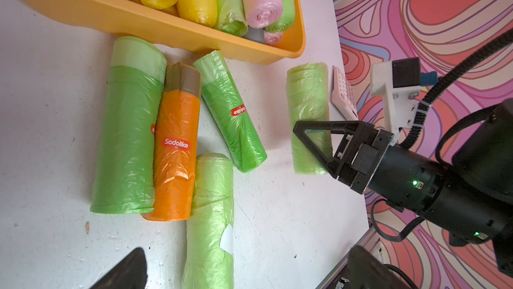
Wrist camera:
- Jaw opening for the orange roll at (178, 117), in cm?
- About 4.0 centimeters
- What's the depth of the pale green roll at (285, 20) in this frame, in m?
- About 0.289 meters
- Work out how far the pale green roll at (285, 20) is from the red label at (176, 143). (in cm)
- About 22.4 centimeters
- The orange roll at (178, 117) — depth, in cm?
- About 20.1 centimeters
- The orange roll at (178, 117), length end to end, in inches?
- About 5.7 inches
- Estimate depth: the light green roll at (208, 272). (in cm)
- About 19.7 centimeters
